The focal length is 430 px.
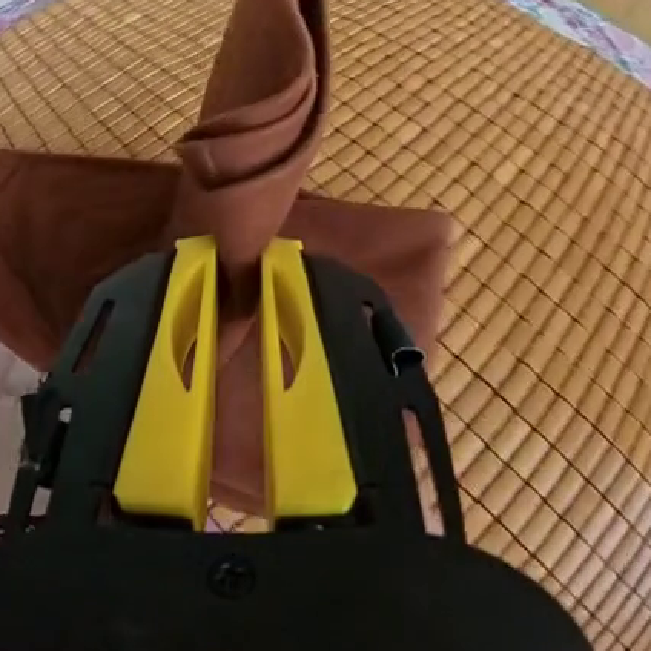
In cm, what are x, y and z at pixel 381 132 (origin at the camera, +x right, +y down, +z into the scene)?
(6.7, -20.6, 44.2)

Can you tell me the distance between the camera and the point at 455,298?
0.378 m

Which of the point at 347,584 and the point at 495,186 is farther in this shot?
the point at 495,186

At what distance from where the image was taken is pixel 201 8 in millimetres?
533

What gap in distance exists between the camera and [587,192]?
428 mm

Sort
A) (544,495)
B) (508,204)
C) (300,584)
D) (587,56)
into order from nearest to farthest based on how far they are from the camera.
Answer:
(300,584), (544,495), (508,204), (587,56)

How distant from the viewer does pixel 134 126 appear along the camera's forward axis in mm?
432

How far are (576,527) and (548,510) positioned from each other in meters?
0.031

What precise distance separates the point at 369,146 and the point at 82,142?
34.0 centimetres

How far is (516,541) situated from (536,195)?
0.327m

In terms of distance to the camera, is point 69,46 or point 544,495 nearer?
point 544,495

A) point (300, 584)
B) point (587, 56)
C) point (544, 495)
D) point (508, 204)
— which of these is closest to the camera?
point (300, 584)

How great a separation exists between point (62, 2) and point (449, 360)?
0.896 meters

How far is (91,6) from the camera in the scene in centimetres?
54.6

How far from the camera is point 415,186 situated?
41.8cm

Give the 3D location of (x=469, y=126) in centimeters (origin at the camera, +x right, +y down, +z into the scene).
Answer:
(17.4, -21.8, 45.3)

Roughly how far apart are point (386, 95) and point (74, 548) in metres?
0.521

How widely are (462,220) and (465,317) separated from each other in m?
0.102

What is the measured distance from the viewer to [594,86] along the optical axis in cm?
49.8

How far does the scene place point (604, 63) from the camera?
521 millimetres

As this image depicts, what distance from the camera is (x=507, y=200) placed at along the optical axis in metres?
0.421

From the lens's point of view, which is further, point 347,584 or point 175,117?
point 175,117

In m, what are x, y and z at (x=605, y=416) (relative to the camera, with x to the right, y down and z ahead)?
(0.246, 0.087, 0.342)
